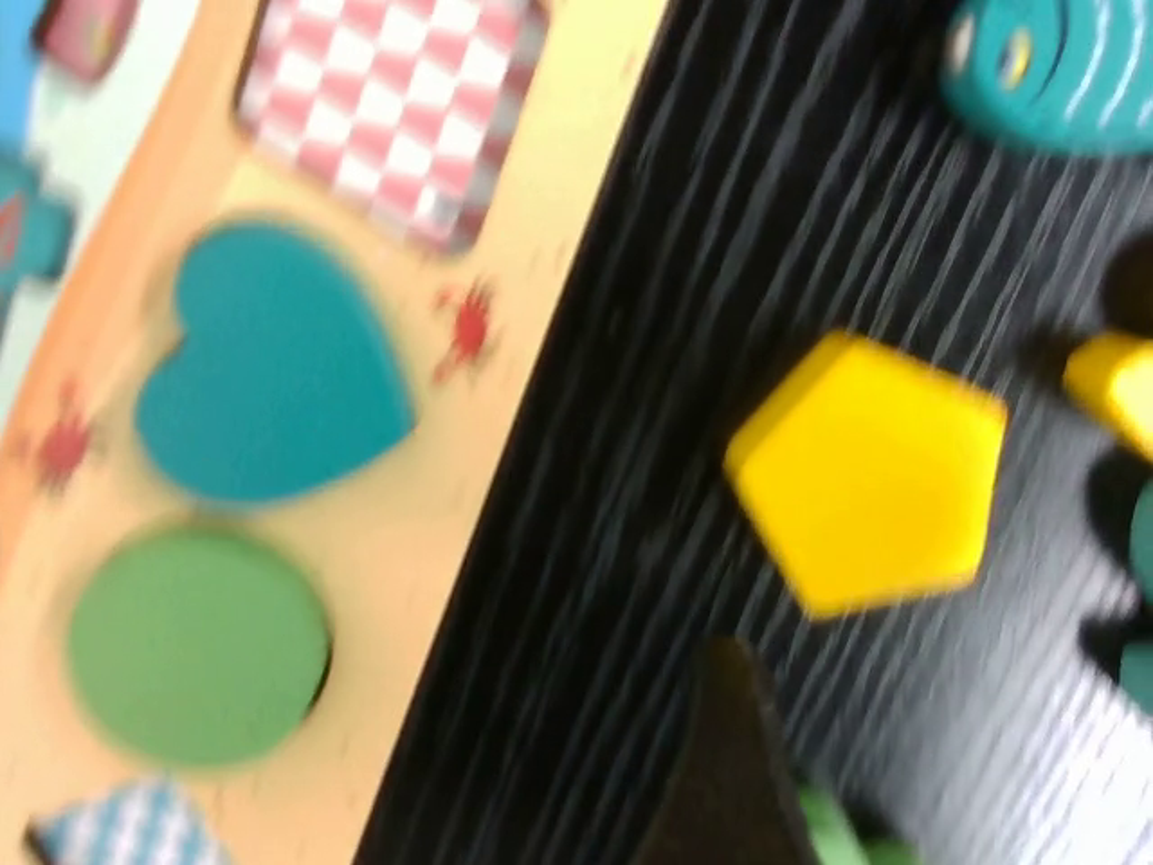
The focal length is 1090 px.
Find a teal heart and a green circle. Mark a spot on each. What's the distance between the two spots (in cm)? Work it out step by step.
Teal heart: pixel (269, 368), depth ≈ 14.3 cm
Green circle: pixel (193, 640), depth ≈ 15.3 cm
Offset across the image ≈ 4.0 cm
Depth offset = 15.3 - 14.3 = 1.0 cm
Total distance = √(offset across the image² + depth offset²) = √(4.0² + 1.0²) = 4.1 cm
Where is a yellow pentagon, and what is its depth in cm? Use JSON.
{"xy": [876, 474], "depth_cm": 14.2}
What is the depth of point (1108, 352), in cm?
15.2
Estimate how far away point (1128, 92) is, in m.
0.138
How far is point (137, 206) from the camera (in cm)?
14.2
